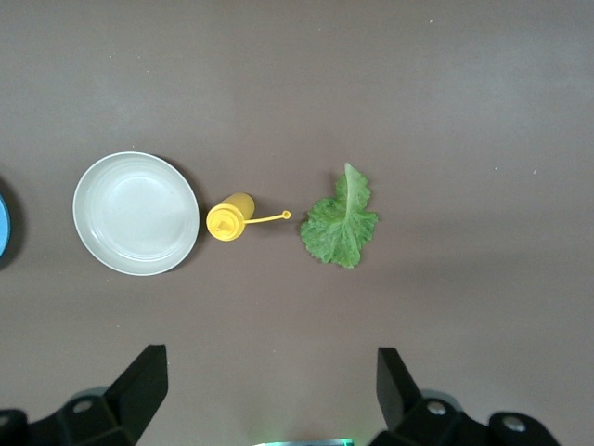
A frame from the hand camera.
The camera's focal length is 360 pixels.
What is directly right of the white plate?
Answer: a yellow squeeze bottle
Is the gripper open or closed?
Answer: open
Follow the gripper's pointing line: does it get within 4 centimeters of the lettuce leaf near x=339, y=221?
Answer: no
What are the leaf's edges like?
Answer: ruffled and jagged
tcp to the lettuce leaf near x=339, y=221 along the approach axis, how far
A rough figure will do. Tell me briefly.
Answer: Estimated 41 centimeters.
